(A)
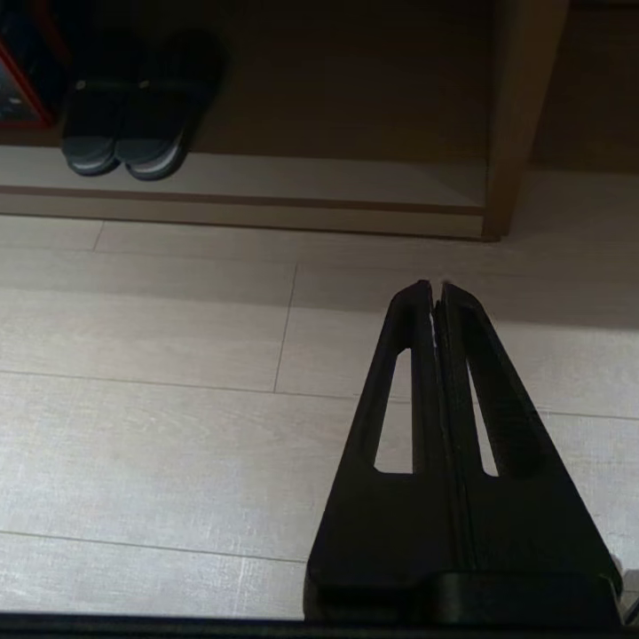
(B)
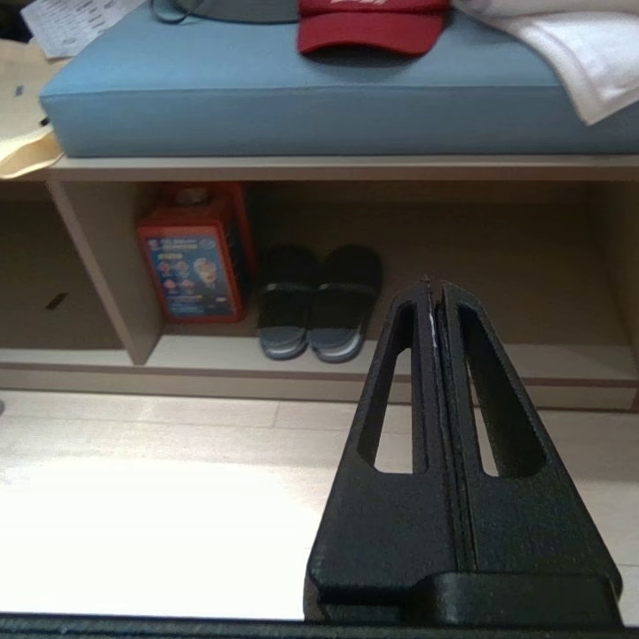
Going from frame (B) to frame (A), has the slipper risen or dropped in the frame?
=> Risen.
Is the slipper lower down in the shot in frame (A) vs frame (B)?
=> No.
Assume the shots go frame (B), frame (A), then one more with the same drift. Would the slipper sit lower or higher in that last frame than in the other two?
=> Higher.
